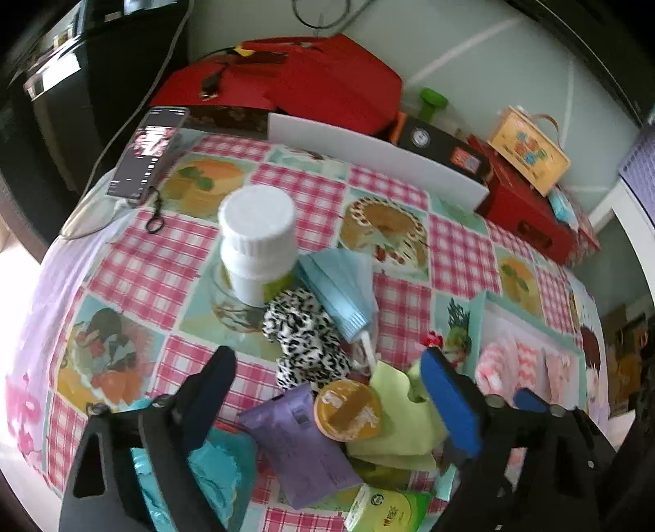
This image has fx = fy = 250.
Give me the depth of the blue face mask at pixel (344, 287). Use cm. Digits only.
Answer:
21.2
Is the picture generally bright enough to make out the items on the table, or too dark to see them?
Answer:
Bright enough
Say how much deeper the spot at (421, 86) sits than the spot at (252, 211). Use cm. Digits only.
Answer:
31.2
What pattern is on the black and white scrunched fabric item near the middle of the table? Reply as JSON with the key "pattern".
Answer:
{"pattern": "animal spots"}
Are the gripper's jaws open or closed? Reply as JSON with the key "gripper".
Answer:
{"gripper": "open"}
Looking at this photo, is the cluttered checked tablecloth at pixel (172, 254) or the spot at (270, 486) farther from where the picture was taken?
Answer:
cluttered checked tablecloth at pixel (172, 254)
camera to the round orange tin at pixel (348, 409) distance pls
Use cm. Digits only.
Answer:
16.0
